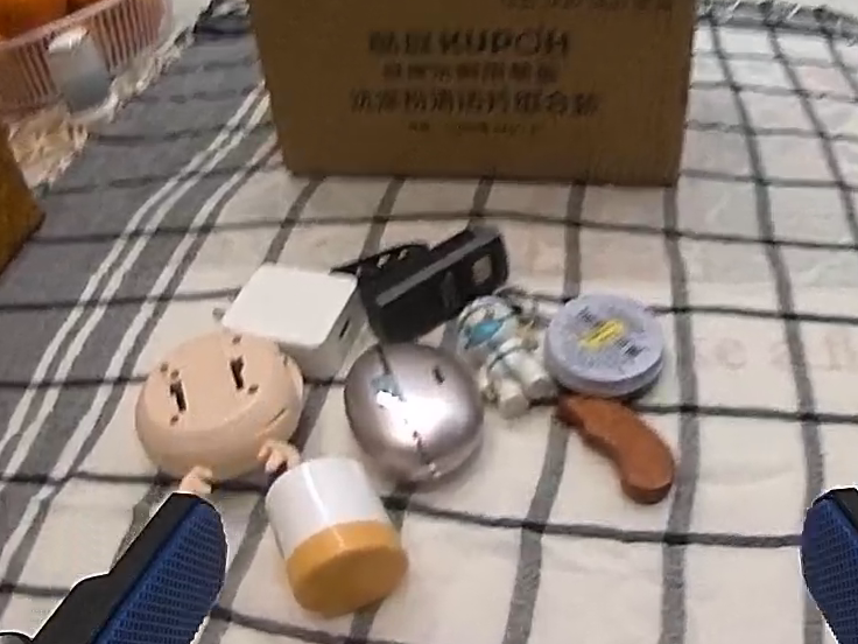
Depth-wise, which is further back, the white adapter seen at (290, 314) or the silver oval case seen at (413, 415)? The white adapter is more distant.
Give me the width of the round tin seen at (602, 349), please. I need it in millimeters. 49 millimeters
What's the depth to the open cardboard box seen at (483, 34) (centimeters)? I'd say 33.5 centimeters.
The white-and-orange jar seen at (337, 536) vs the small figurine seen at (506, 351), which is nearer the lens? The closer one is the white-and-orange jar.
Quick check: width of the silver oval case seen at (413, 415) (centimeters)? Roughly 4.9 centimeters.
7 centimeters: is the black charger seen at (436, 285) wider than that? No.
